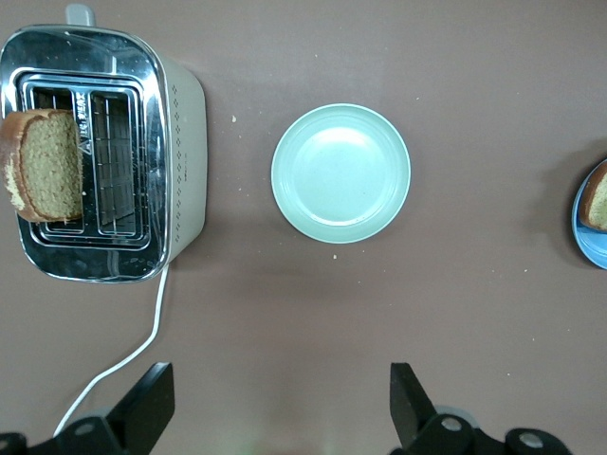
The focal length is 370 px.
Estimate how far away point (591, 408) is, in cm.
65.7
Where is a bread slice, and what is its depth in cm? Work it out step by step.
Position in the image: (41, 158)
Edge pixels: (39, 109), (41, 221)
Size in pixels = √((41 - 39)² + (221 - 109)²) = 112 px
Actual size ≈ 10.0 cm
Distance from the camera = focal length × actual size / size in pixels = 370 × 10.0 / 112 = 33.0 cm
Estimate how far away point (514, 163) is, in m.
0.549
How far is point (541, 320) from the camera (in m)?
0.613
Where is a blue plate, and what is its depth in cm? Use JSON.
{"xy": [591, 241], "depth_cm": 57.1}
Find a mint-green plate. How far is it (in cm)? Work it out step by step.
Position in the image: (340, 165)
Edge pixels: (271, 173), (410, 173)
Size in pixels = 410 - 271 = 139 px
Actual size ≈ 19.7 cm
Distance from the camera = focal length × actual size / size in pixels = 370 × 19.7 / 139 = 52.4 cm
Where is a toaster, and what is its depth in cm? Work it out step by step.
Position in the image: (136, 103)
Edge pixels: (99, 28), (112, 282)
Size in pixels = √((112 - 99)² + (282 - 28)²) = 254 px
Actual size ≈ 24.2 cm
Distance from the camera = focal length × actual size / size in pixels = 370 × 24.2 / 254 = 35.3 cm
